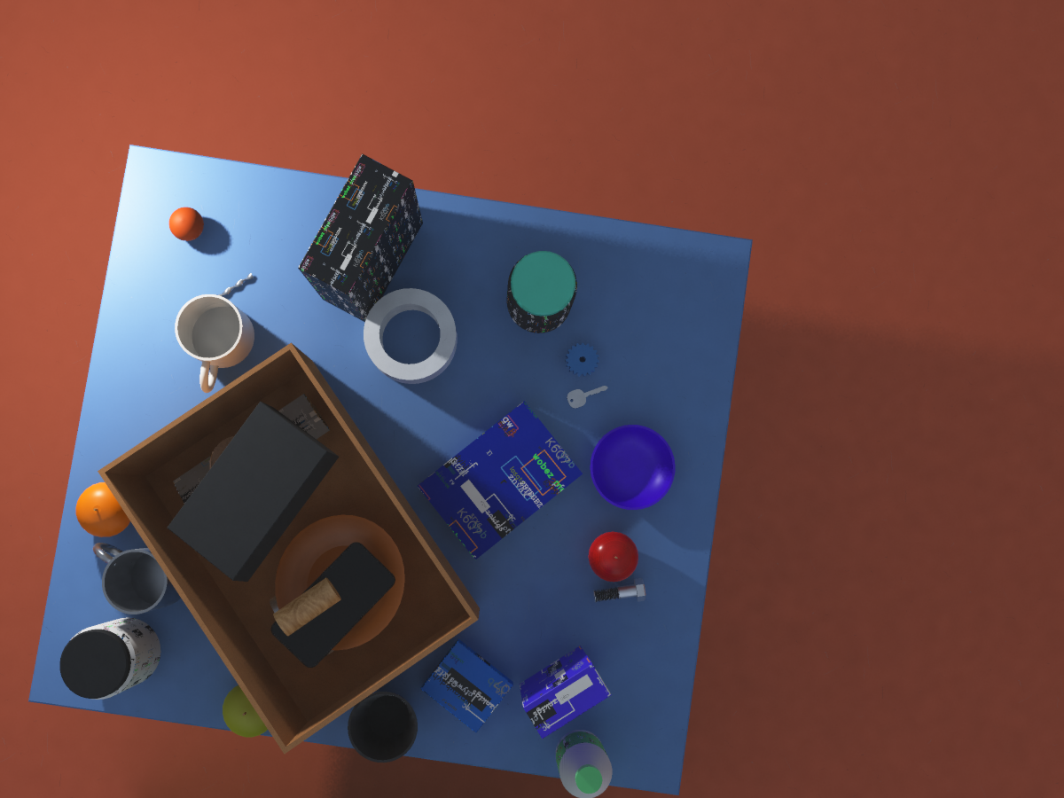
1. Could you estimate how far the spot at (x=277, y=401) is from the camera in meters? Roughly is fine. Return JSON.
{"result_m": 1.6}
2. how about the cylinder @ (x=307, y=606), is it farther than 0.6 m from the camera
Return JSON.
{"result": true}
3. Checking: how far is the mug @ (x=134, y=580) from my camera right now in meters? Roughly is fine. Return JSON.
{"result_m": 1.6}
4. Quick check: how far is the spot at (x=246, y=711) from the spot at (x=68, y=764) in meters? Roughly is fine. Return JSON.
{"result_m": 0.9}
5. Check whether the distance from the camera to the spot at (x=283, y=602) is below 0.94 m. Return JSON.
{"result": false}
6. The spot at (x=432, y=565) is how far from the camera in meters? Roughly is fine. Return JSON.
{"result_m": 1.6}
